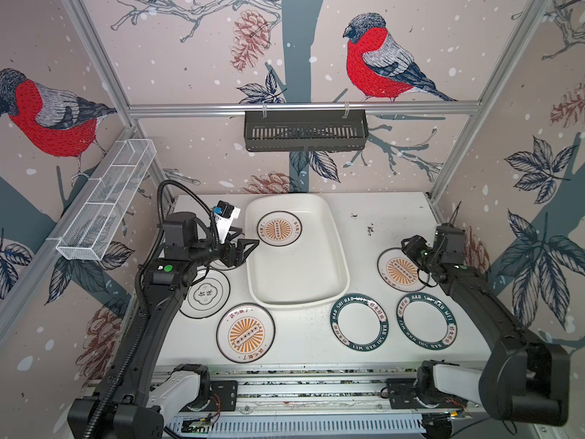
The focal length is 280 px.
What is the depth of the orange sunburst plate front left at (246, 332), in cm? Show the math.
Physical size ≈ 18.2 cm
Endpoints: (216, 332), (275, 332)
Size in pixels = 275 − 216 = 59 px
Distance from the camera = focal length × physical size / size in pixels = 280 × 18.2 / 59 = 86.4 cm
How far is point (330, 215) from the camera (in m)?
1.054
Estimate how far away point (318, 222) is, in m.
1.124
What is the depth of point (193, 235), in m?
0.582
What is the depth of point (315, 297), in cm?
93.2
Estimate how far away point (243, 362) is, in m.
0.799
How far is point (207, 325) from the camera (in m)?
0.871
